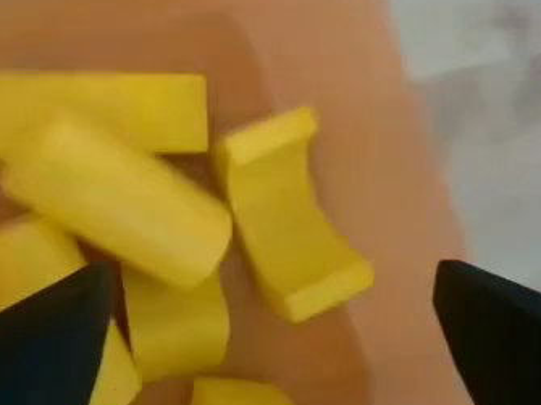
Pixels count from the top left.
range to the yellow cylinder located at 84,179 (inches)	5.4
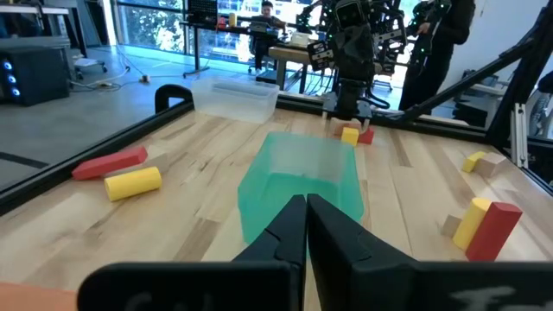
range to the yellow block located at 475,214 (inches)	12.4
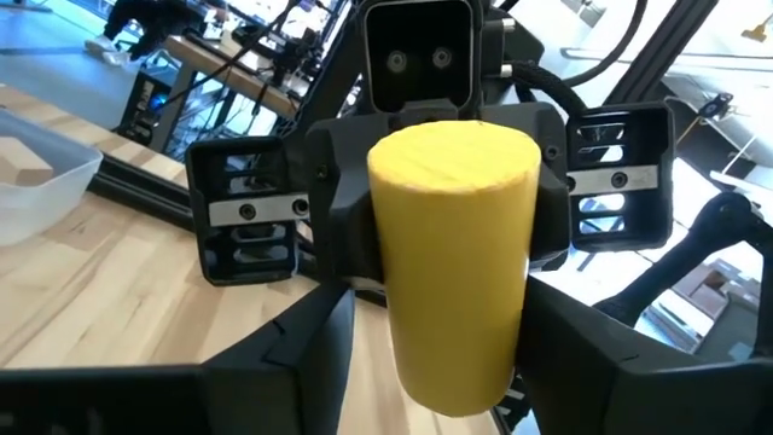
range to the pale wooden block located at 25,169 (inches)	14.6
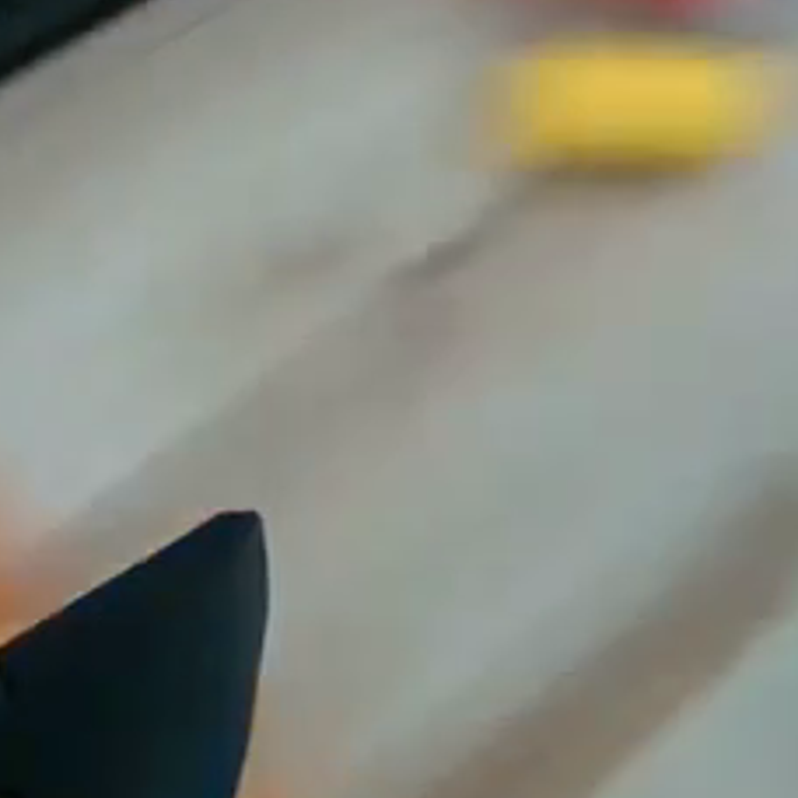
range to the yellow cylinder located at 617,103 (inches)	11.5
